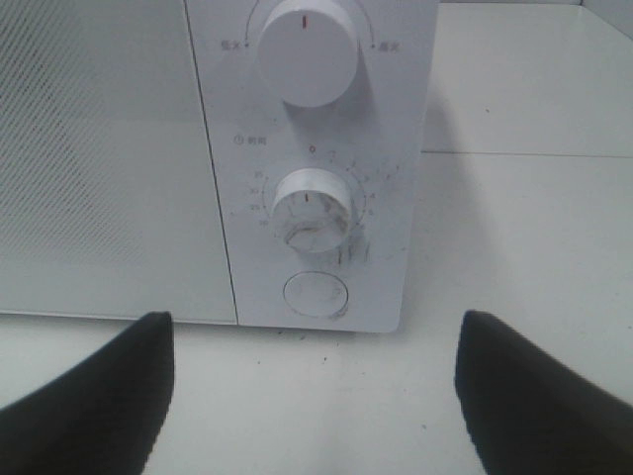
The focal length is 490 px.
[INFO] distance, fingertips to the microwave located at (395, 148): 11.8 centimetres.
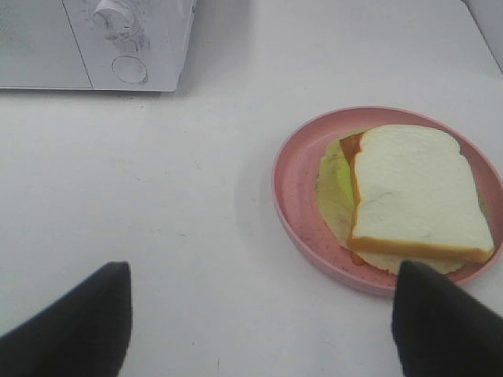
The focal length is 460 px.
[INFO] distance, fingertips to the sandwich located at (413, 197): 29.2 centimetres.
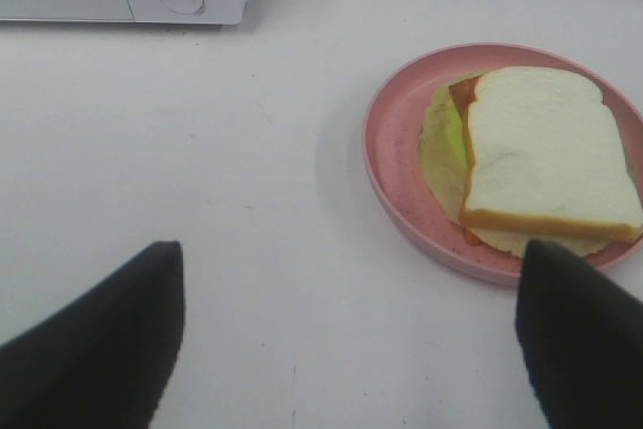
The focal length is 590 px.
[INFO] distance, fingertips to the sandwich located at (544, 160): 29.2 centimetres.
